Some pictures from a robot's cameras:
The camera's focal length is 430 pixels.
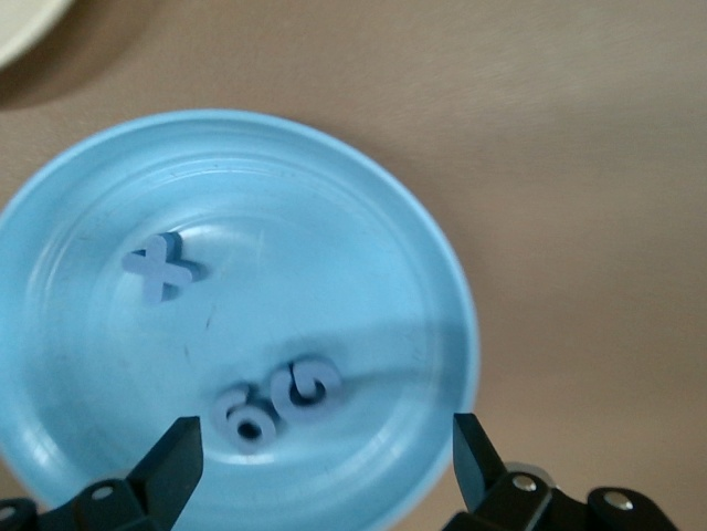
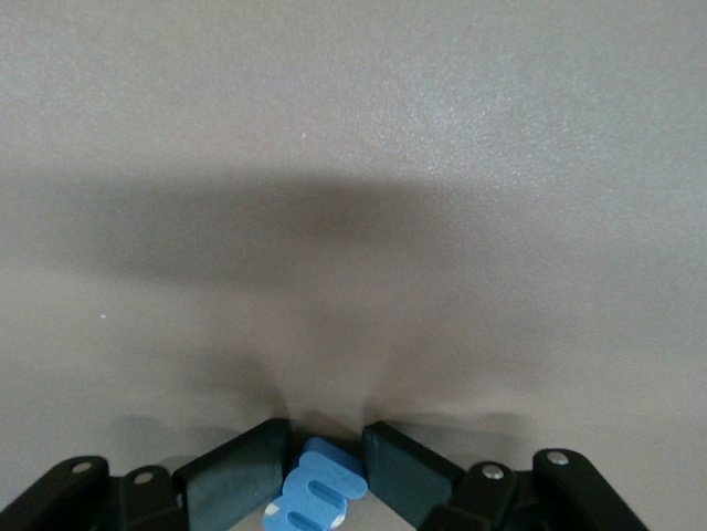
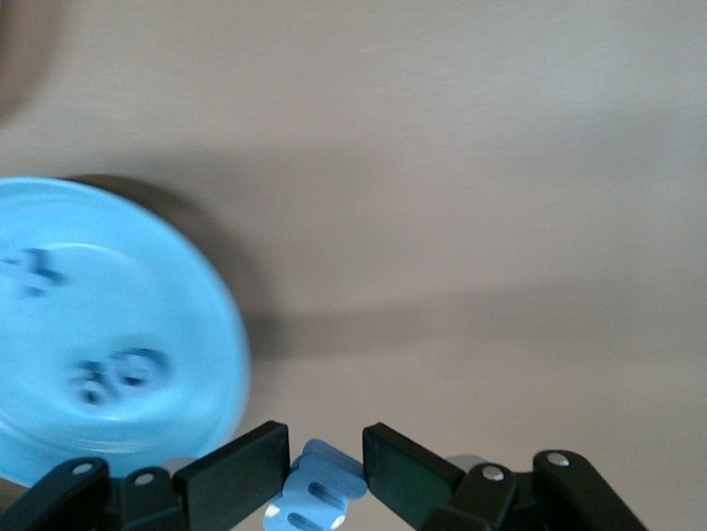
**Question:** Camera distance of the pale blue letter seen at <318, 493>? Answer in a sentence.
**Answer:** The estimated depth of the pale blue letter seen at <318, 493> from the camera is 5.3 inches.

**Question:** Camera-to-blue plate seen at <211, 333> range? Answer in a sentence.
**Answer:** The camera sees the blue plate seen at <211, 333> at a depth of 9.8 inches.

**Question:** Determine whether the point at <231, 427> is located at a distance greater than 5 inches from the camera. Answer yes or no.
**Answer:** yes

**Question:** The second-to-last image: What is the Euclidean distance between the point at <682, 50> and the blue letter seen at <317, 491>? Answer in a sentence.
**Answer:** distance from the point at <682, 50> to the blue letter seen at <317, 491> is roughly 6.4 inches

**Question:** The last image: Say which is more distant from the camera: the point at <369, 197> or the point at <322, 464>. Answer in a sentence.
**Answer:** Comparing how far the point at <369, 197> and the point at <322, 464> are from the camera, the farther is the point at <369, 197>.

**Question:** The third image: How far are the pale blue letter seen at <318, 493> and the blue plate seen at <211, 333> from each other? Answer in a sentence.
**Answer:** The distance from the pale blue letter seen at <318, 493> to the blue plate seen at <211, 333> is 5.5 inches.

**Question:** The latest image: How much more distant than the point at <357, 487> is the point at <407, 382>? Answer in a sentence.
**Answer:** The difference in camera distance, the point at <407, 382> minus the point at <357, 487>, is 5.3 inches.

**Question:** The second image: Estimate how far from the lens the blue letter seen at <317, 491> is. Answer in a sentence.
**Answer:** By my estimate, the blue letter seen at <317, 491> is 5.2 inches from the camera.

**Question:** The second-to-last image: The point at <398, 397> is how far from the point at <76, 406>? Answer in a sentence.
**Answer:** The distance from the point at <76, 406> to the point at <398, 397> is 4.1 inches.

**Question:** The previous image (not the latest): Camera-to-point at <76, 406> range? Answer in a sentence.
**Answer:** The point at <76, 406> appears at a camera distance of 5.4 inches.

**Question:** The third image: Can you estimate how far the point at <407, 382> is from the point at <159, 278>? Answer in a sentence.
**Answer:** The straight-line distance between the point at <159, 278> and the point at <407, 382> is 6.3 inches.

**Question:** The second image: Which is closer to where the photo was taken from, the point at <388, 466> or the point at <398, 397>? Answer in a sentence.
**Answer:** Between the point at <388, 466> and the point at <398, 397>, the one that comes first in depth is the point at <388, 466>.

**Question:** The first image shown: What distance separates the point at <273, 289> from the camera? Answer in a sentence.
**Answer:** The z-distance from the camera to the point at <273, 289> is 7.2 inches.

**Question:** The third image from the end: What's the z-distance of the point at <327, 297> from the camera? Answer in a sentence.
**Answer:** Along the camera's viewing axis, the point at <327, 297> is 7.3 inches out.

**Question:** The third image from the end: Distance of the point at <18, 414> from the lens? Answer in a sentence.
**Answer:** Relative to the camera, the point at <18, 414> sits at a depth of 6.9 inches.

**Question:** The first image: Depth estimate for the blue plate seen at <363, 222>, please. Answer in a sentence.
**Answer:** Looking through the camera, the blue plate seen at <363, 222> is about 6.9 inches away.

